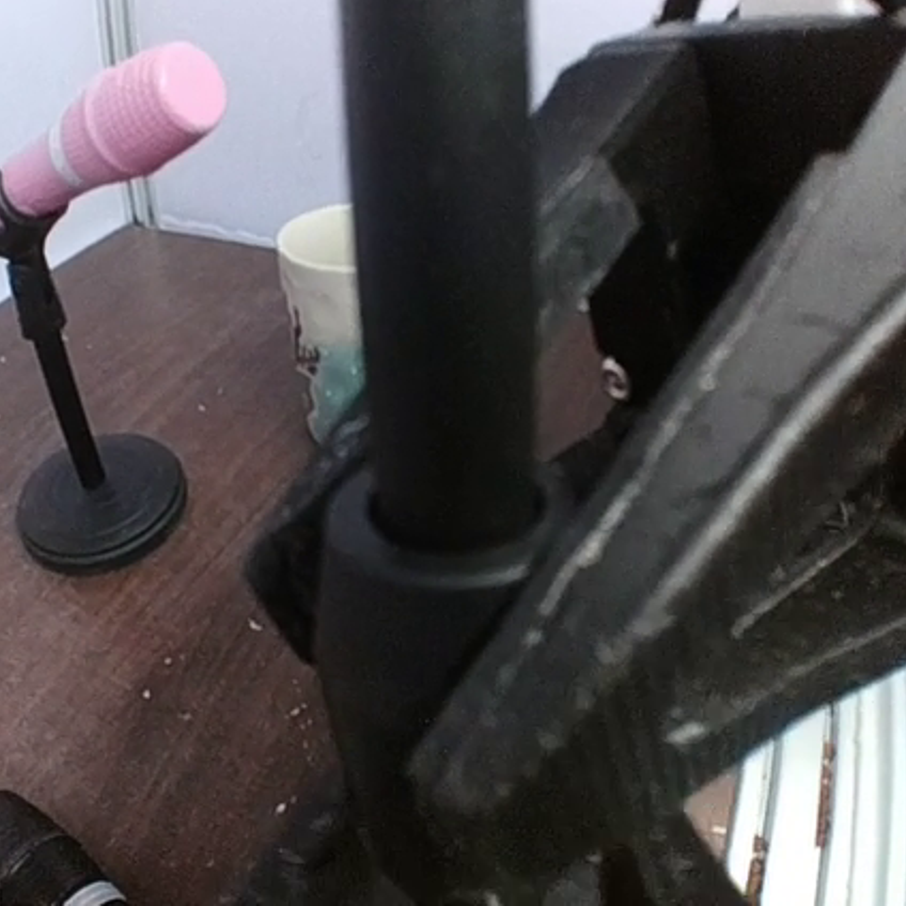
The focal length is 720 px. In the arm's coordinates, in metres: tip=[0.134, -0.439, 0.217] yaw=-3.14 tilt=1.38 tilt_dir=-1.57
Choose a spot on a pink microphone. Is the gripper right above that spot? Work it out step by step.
Pink microphone: at (154, 103)
Spot straight below the gripper: (487, 788)
Error right in the picture: about -0.116 m
Error up in the picture: about 0.185 m
Picture right, in the arm's axes = (cos(yaw), sin(yaw)) = (cos(-3.14), sin(-3.14)) = (-1.000, -0.002)
Picture up, in the arm's axes = (-sin(yaw), cos(yaw)) = (0.002, -1.000)
Move = error right * picture right + error up * picture up = -0.116 * (-1.000, -0.002) + 0.185 * (0.002, -1.000) = (0.116, -0.185) m
New position = tip + move = (0.134, -0.439) + (0.116, -0.185) = (0.250, -0.624) m
Distance to move = sqrt(0.116^2 + (-0.185)^2) = 0.218 m
Lined up (within 0.02 m)? 0.218 >= 0.02, so no
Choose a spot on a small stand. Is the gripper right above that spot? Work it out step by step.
Small stand: at (103, 501)
Spot straight below the gripper: (487, 788)
Error right in the picture: about -0.219 m
Error up in the picture: about 0.234 m
Picture right, in the arm's axes = (cos(yaw), sin(yaw)) = (cos(-3.14), sin(-3.14)) = (-1.000, -0.002)
Picture up, in the arm's axes = (-sin(yaw), cos(yaw)) = (0.002, -1.000)
Move = error right * picture right + error up * picture up = -0.219 * (-1.000, -0.002) + 0.234 * (0.002, -1.000) = (0.219, -0.234) m
New position = tip + move = (0.134, -0.439) + (0.219, -0.234) = (0.353, -0.673) m
Distance to move = sqrt(0.219^2 + (-0.234)^2) = 0.320 m
Lined up (within 0.02 m)? 0.320 >= 0.02, so no
